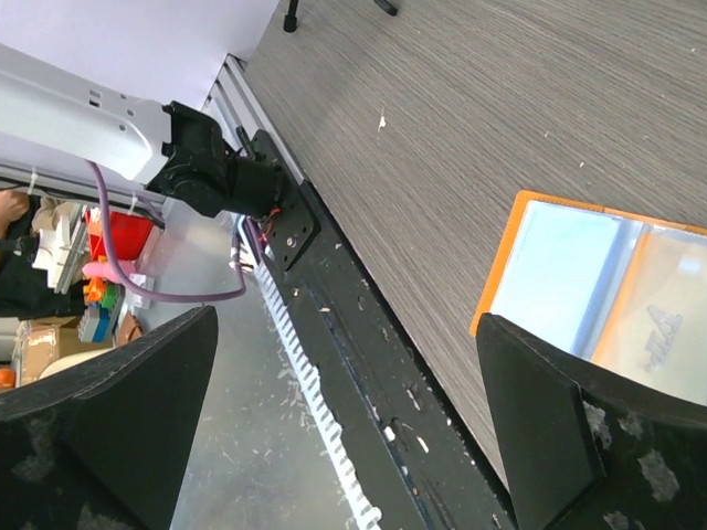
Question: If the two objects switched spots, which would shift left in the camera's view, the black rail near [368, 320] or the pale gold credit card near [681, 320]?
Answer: the pale gold credit card

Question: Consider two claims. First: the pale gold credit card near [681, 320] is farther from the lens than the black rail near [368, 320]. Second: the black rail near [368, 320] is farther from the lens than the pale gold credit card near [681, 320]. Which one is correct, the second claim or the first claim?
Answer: the second claim

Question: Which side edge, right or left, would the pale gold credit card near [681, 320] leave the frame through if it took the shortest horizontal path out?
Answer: right

